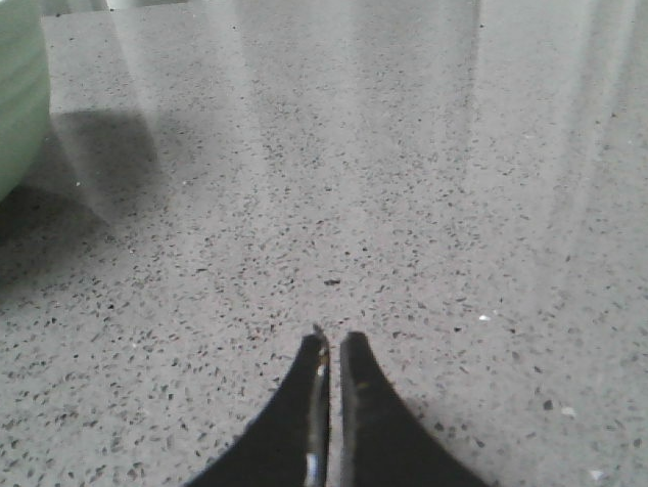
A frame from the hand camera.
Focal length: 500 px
Where along the depth axis is the spot at pixel (120,245), counting from the camera?
Answer:
about 8.8 in
i need the depth for the spot at pixel (311,260)
Answer:
about 8.0 in
Looking at this photo, is the spot at pixel (17,261) farther from the camera than the spot at pixel (5,21)? (yes/no)
Answer:
yes
Is it the case that the spot at pixel (149,200) is closer to the camera than the spot at pixel (545,333)? (yes/no)
Answer:
no
What is the direct line distance between the spot at pixel (311,260) and the spot at pixel (149,200)?
Answer:
about 3.9 in
